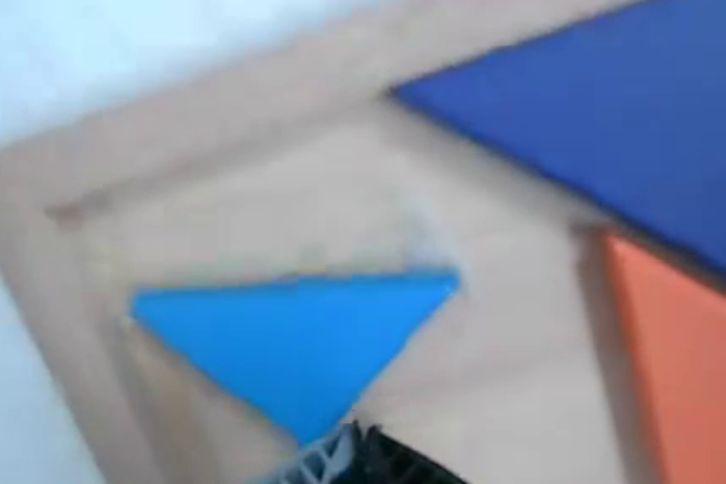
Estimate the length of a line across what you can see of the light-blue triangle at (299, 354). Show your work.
Physical span ≈ 2.4 cm
Edge pixels: (293, 279), (307, 442)
Span in pixels = √((307 - 293)² + (442 - 279)²) = 164 px
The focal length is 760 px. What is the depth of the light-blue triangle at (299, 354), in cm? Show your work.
Depth = focal length × physical span / span in pixels = 760 × 2.4 / 164 = 11.1 cm
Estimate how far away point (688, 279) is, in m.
0.104
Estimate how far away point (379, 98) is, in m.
0.102
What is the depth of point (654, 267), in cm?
10.4
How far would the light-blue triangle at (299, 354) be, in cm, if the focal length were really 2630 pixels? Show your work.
Depth = focal length × physical span / span in pixels = 2630 × 2.4 / 164 = 38.5 cm
